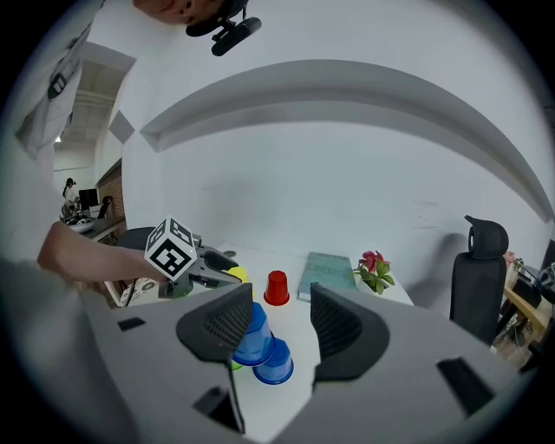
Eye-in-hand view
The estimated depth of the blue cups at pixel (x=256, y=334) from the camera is 4.6 in.
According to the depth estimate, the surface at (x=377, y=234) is 18.2 in from the camera.
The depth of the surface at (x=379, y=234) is 18.1 in.
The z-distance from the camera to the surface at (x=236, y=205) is 23.7 in.
